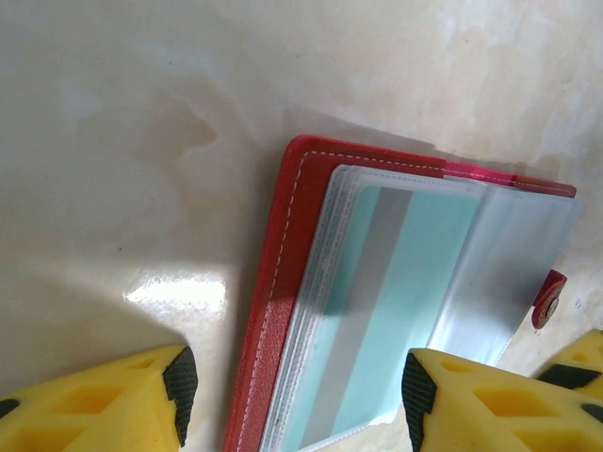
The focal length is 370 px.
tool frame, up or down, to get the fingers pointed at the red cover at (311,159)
In the end effector's frame, the vertical direction toward the red cover at (311,159) is up.

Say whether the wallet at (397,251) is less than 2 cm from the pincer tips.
no

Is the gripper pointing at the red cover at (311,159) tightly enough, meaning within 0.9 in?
no

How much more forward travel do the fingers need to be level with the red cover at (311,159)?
The approach depth from the fingertips to the red cover at (311,159) is about 12 mm.

